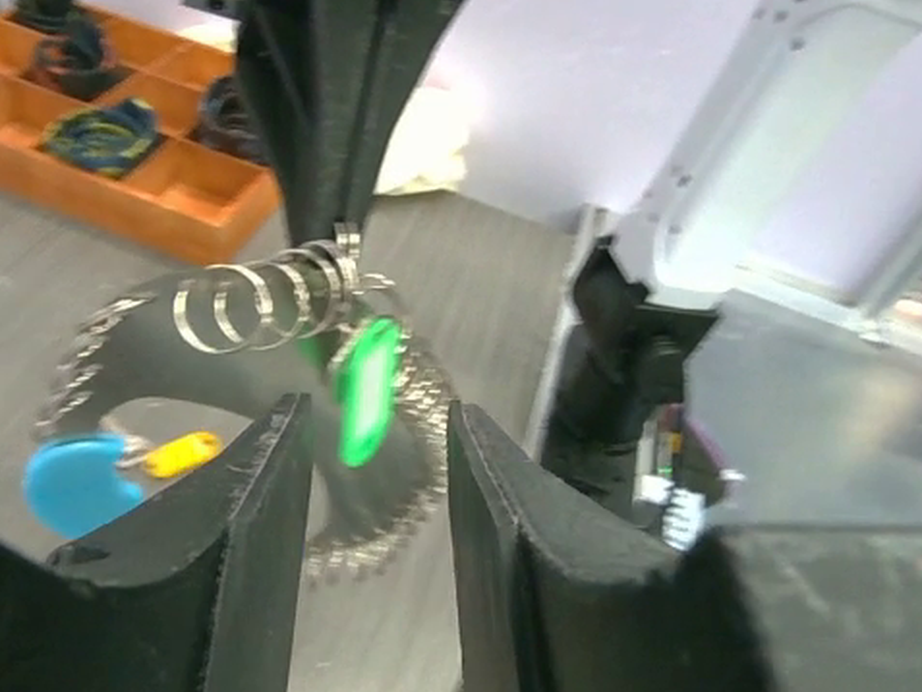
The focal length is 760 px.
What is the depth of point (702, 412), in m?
0.599
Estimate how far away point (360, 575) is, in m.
0.439
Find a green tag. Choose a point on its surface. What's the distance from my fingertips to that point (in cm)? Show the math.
Where the fingertips would meet: at (375, 412), depth ≈ 14.9 cm
Green tag: at (368, 372), depth ≈ 19.8 cm
Forward = object depth − fingertip depth = 19.8 − 14.9 = 4.9 cm
Right of the fingertips ≈ -0.3 cm
Down from the fingertips ≈ -0.5 cm
Distance = √(forward² + right² + down²) = √(4.9² + (-0.3)² + (-0.5)²) = 4.9 cm
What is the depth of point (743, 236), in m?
0.412
